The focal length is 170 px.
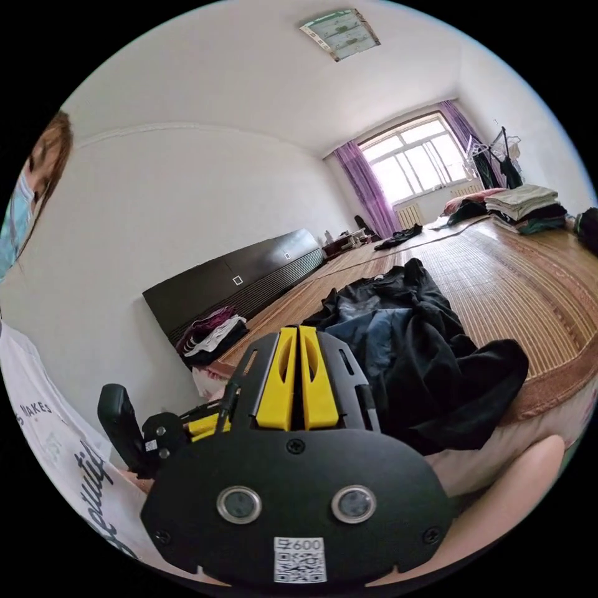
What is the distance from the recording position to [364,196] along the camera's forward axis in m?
3.37

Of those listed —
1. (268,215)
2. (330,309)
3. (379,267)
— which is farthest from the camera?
(268,215)

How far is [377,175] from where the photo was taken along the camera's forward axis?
310.5cm

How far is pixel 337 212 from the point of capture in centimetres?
318.7

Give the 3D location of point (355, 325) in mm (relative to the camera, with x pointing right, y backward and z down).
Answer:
(147, -429, 47)

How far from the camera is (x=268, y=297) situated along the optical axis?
1.56 metres

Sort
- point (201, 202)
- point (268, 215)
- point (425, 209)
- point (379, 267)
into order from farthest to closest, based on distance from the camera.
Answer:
point (425, 209), point (268, 215), point (201, 202), point (379, 267)

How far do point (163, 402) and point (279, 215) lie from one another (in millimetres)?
2223

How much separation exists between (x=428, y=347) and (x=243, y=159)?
2.62 meters

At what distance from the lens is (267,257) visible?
1687 millimetres

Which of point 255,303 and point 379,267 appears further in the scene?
point 255,303

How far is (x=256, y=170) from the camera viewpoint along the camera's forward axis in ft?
6.04

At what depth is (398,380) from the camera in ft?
0.71

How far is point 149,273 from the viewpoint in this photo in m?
0.96

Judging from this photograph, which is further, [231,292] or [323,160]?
[323,160]

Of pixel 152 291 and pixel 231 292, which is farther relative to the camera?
pixel 231 292

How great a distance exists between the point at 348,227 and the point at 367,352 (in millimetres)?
3703

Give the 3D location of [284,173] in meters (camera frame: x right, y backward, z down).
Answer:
(-0.195, -2.244, -2.058)

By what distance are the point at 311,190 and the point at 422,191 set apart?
2552 mm

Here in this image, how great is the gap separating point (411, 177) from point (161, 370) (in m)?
5.09

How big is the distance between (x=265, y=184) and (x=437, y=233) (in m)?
2.02

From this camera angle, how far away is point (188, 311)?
1082 millimetres

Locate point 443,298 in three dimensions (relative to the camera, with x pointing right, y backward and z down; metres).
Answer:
(0.357, -0.341, -0.020)
